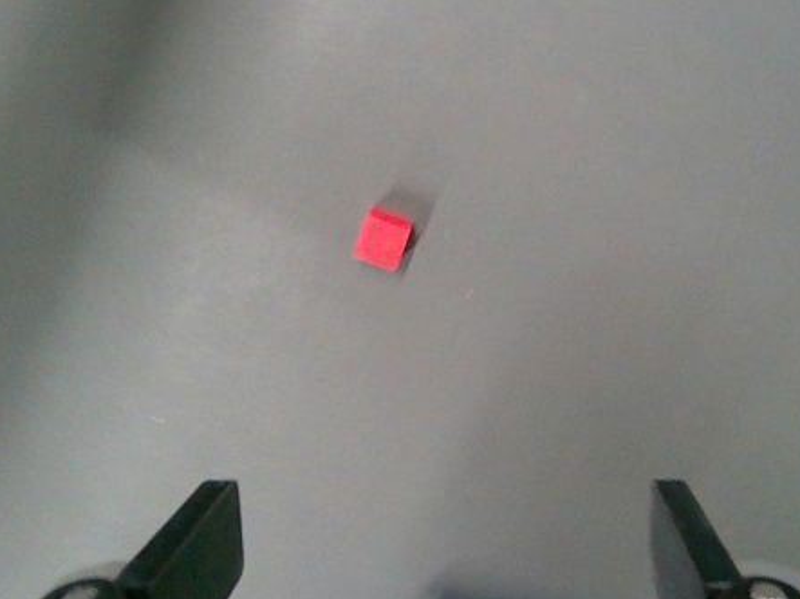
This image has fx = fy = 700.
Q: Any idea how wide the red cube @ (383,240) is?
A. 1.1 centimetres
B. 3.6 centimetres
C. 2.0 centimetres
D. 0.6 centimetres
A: B
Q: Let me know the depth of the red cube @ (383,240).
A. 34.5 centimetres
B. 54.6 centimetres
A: B
